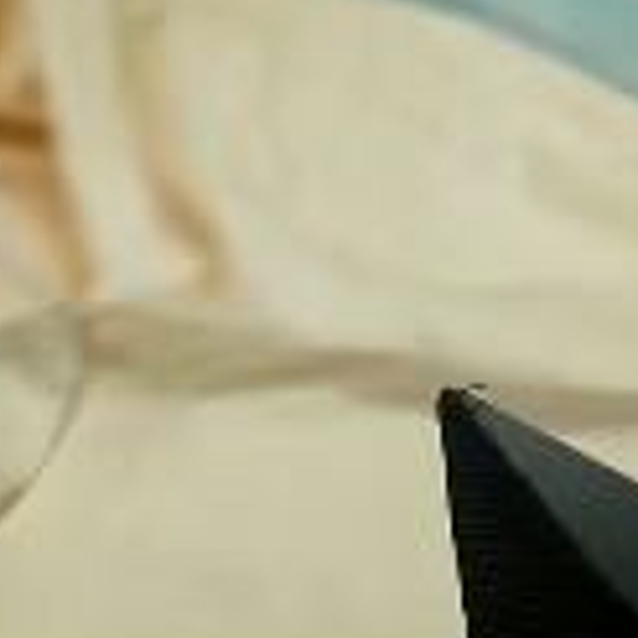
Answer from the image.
Input: Compute the depth of point column 344, row 18 in camera coordinates. [cm]
Output: 38.3 cm
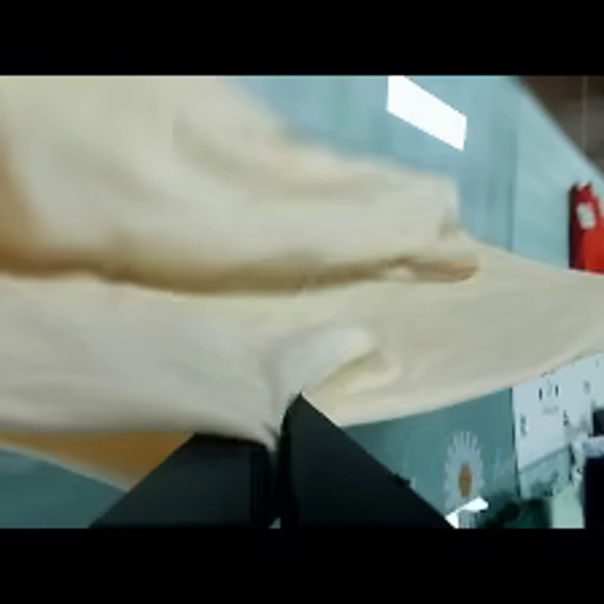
Input: Compute the depth of point column 489, row 168 in camera coordinates. [cm]
Output: 74.2 cm
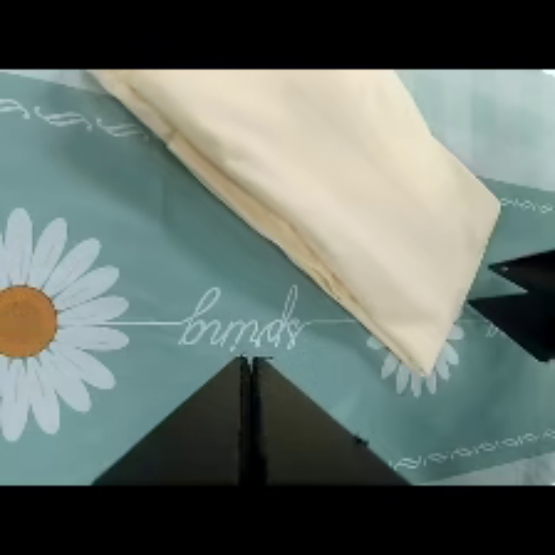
Input: Compute the depth of point column 439, row 87 in camera coordinates. [cm]
Output: 52.0 cm
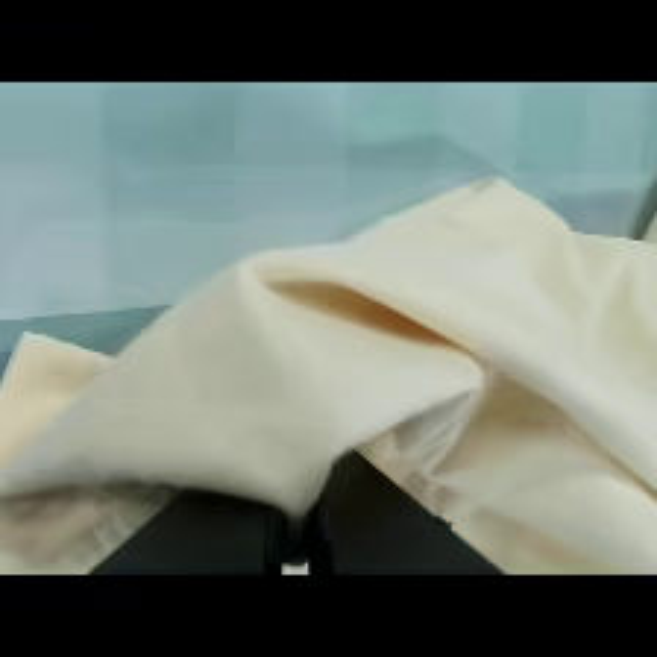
Input: Compute the depth of point column 195, row 259 in camera coordinates. [cm]
Output: 21.0 cm
